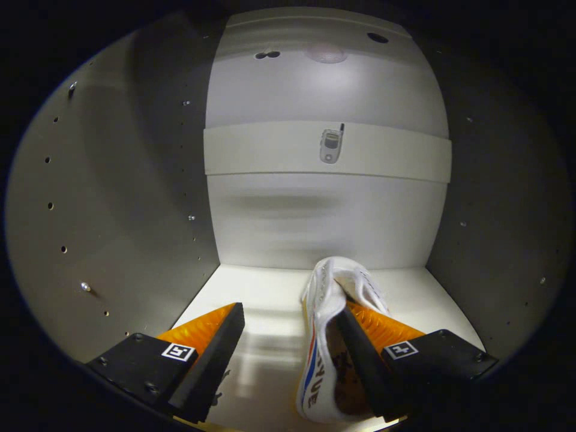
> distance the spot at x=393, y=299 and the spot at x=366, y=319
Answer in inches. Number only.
5.2
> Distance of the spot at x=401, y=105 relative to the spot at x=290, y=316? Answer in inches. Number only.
12.8
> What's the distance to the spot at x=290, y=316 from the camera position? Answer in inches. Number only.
7.3
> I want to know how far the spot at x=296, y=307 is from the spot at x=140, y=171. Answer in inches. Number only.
8.9
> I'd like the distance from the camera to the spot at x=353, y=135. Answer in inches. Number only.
8.2
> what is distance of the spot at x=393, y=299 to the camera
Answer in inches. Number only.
7.8
